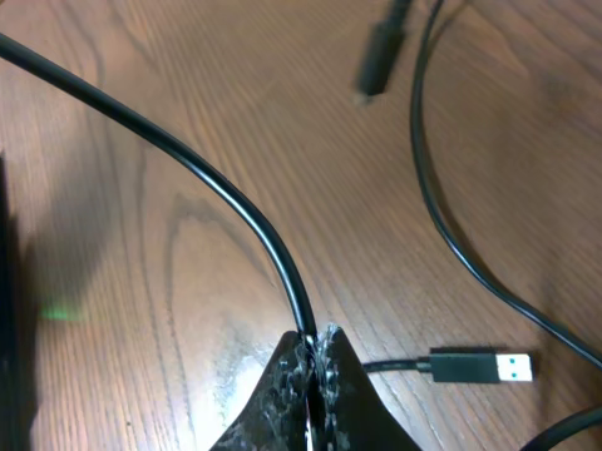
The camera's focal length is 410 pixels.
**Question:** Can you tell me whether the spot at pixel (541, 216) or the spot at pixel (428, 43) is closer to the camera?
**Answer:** the spot at pixel (541, 216)

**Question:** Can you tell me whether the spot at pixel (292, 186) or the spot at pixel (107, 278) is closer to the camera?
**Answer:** the spot at pixel (292, 186)

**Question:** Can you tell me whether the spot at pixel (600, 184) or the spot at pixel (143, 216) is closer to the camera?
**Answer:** the spot at pixel (600, 184)

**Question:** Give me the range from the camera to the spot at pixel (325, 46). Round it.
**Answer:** 12 inches

